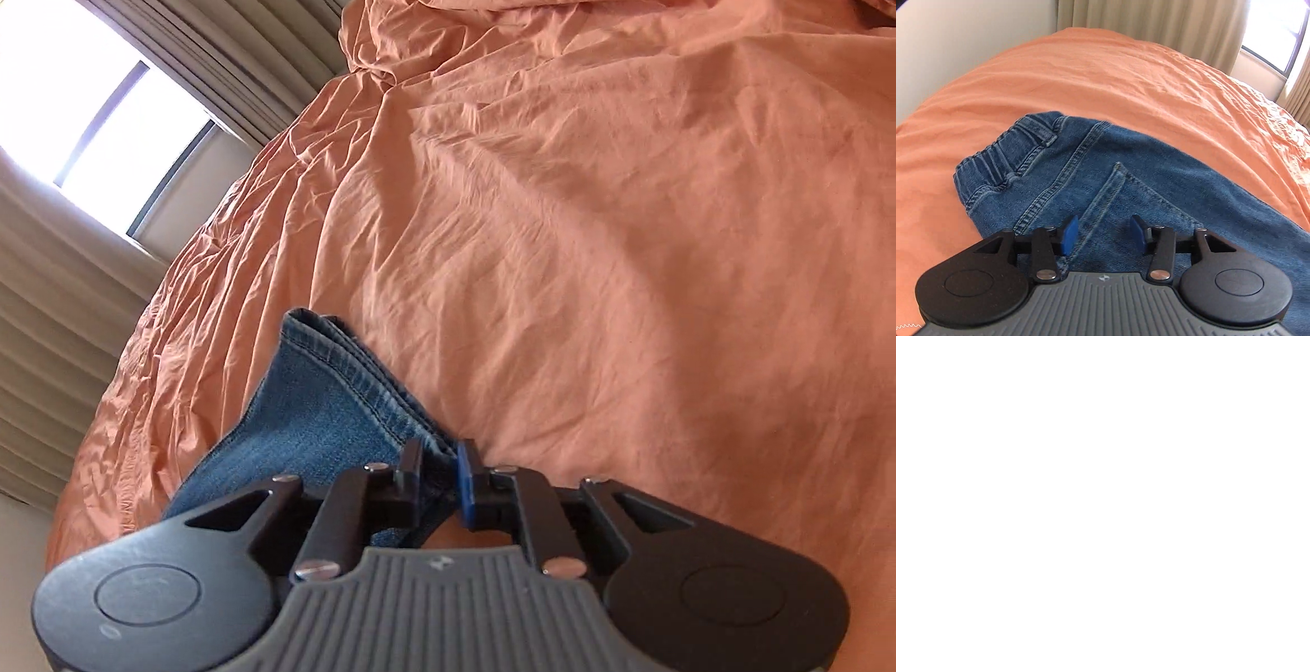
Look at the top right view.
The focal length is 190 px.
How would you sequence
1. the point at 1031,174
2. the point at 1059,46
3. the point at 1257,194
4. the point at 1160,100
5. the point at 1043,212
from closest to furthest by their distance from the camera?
the point at 1043,212, the point at 1031,174, the point at 1257,194, the point at 1160,100, the point at 1059,46

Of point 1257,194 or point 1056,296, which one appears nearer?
point 1056,296

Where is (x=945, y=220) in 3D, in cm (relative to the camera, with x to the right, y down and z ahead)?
(-16.4, 5.2, 13.9)

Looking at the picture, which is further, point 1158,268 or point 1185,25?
point 1185,25

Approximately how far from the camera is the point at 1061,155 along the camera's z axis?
0.191 m

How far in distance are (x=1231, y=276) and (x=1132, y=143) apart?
6.65 inches

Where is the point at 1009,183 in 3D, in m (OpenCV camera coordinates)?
(-0.090, 0.012, 0.164)

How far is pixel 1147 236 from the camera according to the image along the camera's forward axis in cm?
9.7

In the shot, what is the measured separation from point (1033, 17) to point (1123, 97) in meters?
1.283

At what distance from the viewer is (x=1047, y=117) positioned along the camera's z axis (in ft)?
0.698

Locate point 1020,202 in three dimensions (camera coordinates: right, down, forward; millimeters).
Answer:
(-72, 27, 149)

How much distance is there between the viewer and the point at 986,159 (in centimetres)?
17.3

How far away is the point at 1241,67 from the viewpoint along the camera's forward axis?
1.036 metres

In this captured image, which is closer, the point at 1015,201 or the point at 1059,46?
the point at 1015,201

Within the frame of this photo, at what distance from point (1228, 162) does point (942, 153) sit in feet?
1.410

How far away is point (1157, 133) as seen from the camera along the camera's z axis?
10.78 inches

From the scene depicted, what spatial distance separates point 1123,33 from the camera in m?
1.109

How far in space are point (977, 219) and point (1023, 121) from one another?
127 mm

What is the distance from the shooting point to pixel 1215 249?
7.7 centimetres

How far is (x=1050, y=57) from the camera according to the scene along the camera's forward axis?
0.391 meters

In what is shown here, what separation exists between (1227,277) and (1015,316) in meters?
0.071

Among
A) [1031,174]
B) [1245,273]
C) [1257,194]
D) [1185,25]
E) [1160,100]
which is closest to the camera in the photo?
[1245,273]

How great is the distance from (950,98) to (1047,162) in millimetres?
285
